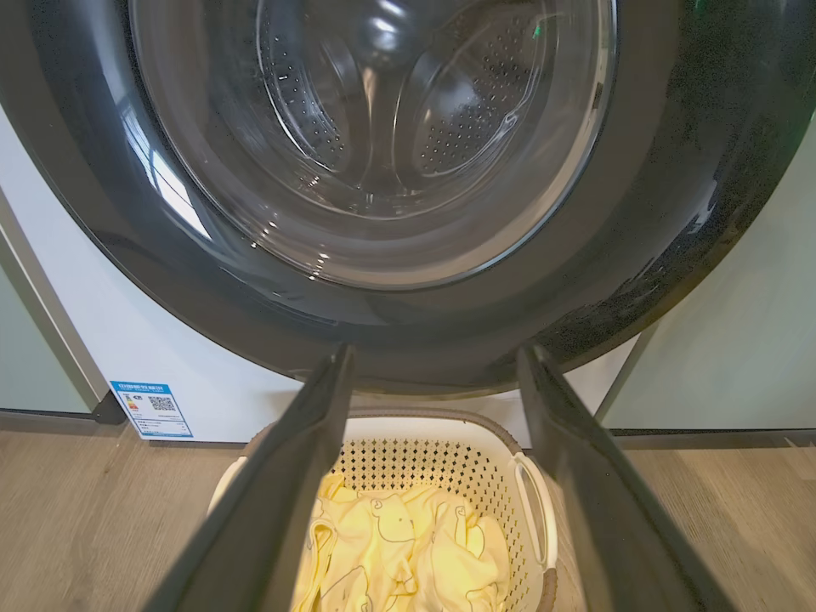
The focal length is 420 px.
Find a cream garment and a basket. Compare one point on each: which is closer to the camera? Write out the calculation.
Cream garment: pixel (404, 553), depth: about 42.3 cm
Basket: pixel (450, 449), depth: about 50.1 cm
Compare the depths: 42.3 < 50.1
Closer: cream garment
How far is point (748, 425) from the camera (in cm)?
58.7
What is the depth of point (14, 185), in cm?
32.0
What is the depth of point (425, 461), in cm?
51.5
